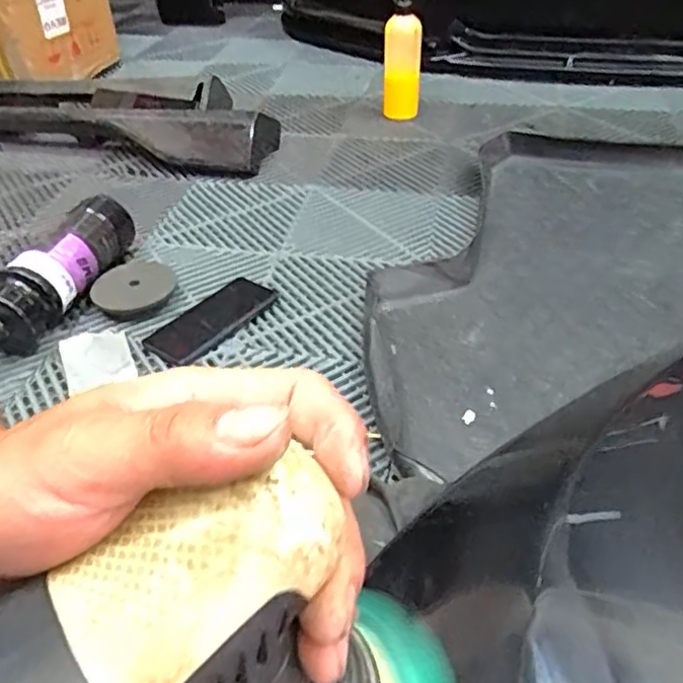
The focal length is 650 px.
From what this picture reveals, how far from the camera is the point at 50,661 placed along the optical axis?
15.2cm

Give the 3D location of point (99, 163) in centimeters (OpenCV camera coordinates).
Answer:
(-41.3, -30.4, 111.1)

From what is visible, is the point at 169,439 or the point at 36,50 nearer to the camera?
the point at 169,439

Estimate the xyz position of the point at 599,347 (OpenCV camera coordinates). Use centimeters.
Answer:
(27.2, 0.6, 68.6)

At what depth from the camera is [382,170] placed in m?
1.067

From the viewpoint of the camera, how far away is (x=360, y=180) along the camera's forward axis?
1.033m

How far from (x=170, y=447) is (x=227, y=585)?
36 millimetres

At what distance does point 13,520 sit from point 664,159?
1.065m

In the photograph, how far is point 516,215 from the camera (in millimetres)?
918

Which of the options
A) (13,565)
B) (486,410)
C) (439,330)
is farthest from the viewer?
(439,330)

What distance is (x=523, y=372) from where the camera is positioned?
656 millimetres

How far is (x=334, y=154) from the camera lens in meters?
1.130

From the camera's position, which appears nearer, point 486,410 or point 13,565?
point 13,565

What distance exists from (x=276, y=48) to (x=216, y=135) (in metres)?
0.681

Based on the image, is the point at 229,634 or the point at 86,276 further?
the point at 86,276

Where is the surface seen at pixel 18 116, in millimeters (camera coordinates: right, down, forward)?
(-579, -404, 1167)

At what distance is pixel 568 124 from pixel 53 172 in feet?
3.052

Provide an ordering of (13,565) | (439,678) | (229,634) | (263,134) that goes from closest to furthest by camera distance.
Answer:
(229,634)
(13,565)
(439,678)
(263,134)

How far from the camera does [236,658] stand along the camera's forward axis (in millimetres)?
158

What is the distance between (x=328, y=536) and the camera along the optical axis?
6.38 inches

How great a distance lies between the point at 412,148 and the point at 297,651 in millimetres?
1053

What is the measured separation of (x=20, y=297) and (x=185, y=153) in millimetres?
491

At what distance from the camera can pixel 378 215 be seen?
0.936m
